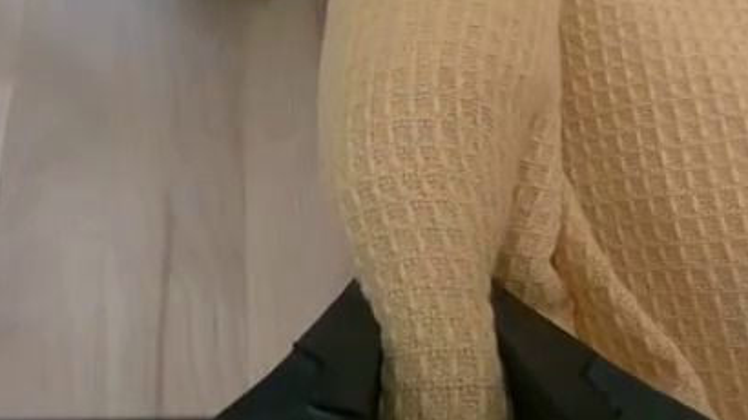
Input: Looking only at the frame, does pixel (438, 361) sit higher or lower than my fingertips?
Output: lower
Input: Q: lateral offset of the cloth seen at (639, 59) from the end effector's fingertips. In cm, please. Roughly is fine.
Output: right: 4 cm
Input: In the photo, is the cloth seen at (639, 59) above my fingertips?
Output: yes
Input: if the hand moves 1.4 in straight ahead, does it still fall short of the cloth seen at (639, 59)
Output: no
